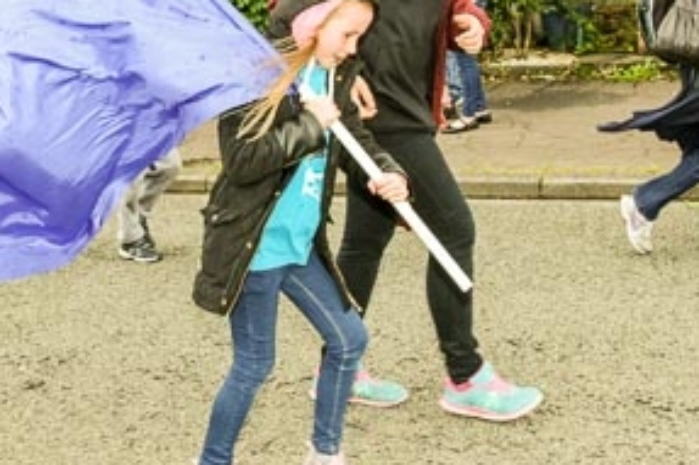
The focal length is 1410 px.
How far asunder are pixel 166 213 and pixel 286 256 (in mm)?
4531

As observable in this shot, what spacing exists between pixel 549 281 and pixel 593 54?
6.26m

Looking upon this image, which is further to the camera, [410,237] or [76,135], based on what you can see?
[410,237]

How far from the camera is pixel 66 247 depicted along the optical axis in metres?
3.26

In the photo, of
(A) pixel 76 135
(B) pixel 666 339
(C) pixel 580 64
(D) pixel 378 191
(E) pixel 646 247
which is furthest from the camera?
(C) pixel 580 64

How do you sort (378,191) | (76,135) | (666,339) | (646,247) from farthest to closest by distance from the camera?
(646,247), (666,339), (378,191), (76,135)

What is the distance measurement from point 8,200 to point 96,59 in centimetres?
39

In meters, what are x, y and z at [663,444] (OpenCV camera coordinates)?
(0.95, 0.64, 4.41)

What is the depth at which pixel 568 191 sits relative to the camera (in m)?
8.07

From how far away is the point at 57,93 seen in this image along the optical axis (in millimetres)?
3201

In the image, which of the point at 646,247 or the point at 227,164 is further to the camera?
the point at 646,247

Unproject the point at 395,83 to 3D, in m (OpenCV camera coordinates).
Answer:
(0.14, -0.46, 4.34)

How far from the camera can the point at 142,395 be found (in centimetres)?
504

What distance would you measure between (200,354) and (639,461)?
1.86 metres

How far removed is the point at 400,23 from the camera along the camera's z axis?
4329 millimetres

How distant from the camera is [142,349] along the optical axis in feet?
18.2

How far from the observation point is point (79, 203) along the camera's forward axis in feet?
10.7

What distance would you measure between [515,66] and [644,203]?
5.42 meters

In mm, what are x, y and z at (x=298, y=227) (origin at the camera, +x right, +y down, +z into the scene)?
(-139, -14, 3806)

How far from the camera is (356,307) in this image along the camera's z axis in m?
4.24

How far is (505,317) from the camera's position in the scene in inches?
228

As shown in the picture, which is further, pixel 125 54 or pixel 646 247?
pixel 646 247

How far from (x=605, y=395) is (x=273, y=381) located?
1.16 meters
